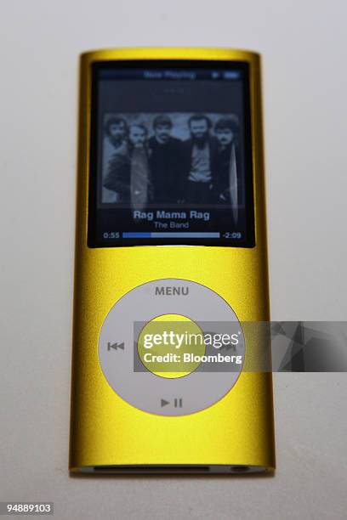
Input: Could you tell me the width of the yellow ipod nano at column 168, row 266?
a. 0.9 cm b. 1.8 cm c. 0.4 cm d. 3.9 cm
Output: d
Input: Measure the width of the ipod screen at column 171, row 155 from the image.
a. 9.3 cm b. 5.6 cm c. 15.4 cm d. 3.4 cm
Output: d
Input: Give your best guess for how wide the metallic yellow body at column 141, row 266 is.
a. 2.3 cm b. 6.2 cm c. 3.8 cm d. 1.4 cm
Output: c
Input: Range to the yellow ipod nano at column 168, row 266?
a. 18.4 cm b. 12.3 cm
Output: a
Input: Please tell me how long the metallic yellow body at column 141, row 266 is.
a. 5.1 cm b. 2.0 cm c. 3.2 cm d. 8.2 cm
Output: d
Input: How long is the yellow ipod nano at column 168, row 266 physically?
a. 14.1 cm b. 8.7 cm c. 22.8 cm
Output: b
